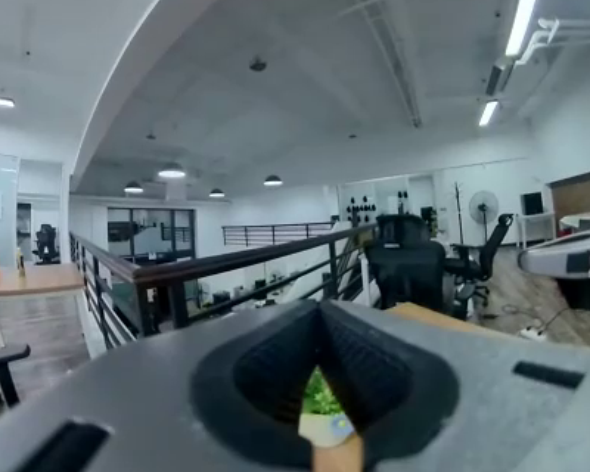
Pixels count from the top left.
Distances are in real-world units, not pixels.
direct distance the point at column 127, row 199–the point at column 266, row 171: 3.9 m.
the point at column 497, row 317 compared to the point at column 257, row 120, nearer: The point at column 497, row 317.
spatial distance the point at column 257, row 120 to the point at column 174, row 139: 2.2 m.
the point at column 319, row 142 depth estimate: 5.6 m.
